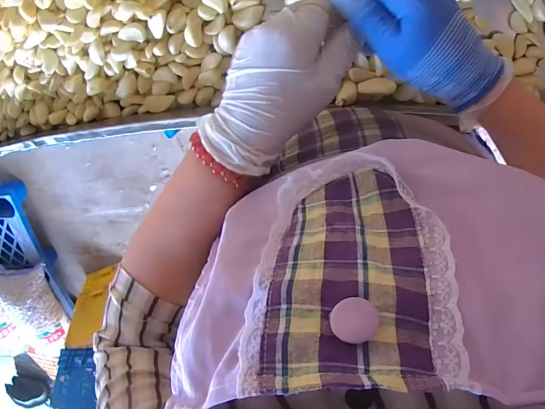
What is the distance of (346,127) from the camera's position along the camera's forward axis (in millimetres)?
290

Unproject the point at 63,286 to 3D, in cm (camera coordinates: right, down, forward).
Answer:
(-156.3, 52.4, 240.5)

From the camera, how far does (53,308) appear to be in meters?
2.311

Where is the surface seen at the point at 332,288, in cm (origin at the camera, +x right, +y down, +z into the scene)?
(2.4, 3.4, 15.0)

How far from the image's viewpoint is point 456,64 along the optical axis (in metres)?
0.210

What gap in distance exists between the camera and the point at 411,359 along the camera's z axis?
0.412ft

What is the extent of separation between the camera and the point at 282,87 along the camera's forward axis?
8.95 inches

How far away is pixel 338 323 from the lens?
0.445 ft

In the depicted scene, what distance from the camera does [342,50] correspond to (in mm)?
236

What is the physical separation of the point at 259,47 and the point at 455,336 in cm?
20.3

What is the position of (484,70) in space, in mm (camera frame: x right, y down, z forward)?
(131, -92, 207)

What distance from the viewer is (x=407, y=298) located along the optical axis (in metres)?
0.147

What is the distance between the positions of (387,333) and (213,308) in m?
0.076

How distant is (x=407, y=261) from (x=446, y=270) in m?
0.018

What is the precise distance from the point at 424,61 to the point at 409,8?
0.037 metres

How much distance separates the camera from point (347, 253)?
0.164 meters
